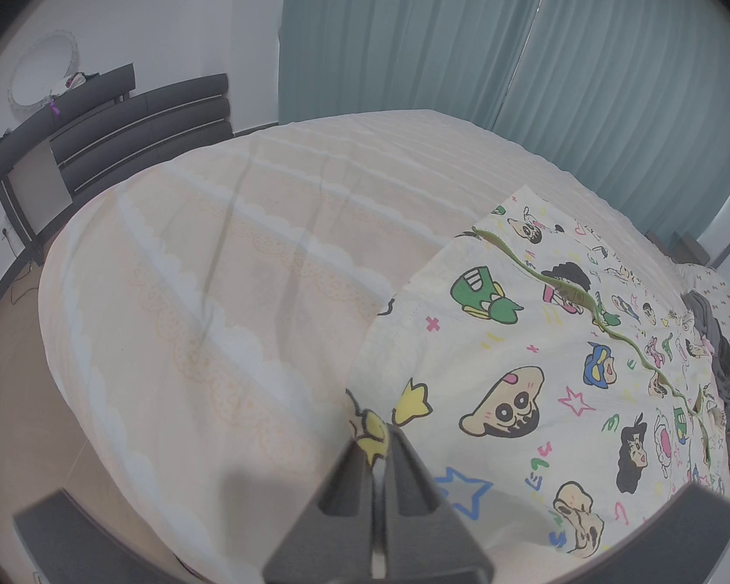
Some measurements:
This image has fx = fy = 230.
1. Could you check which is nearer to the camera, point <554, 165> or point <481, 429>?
point <481, 429>
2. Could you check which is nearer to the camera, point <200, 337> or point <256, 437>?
point <256, 437>
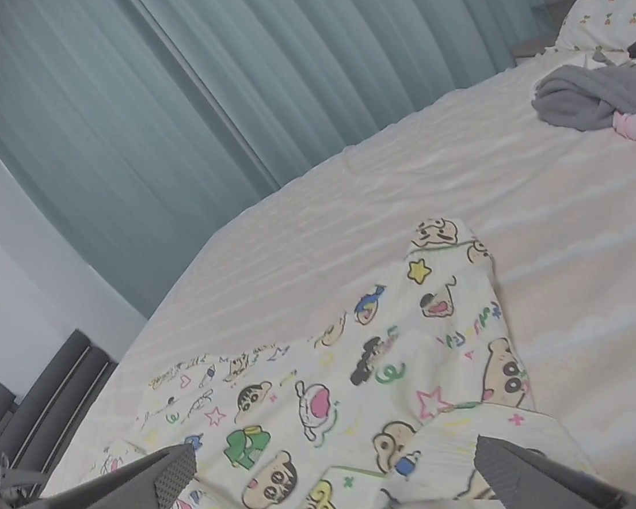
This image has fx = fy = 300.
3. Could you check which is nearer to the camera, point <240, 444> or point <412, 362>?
point <412, 362>
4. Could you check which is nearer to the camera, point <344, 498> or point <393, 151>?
point <344, 498>
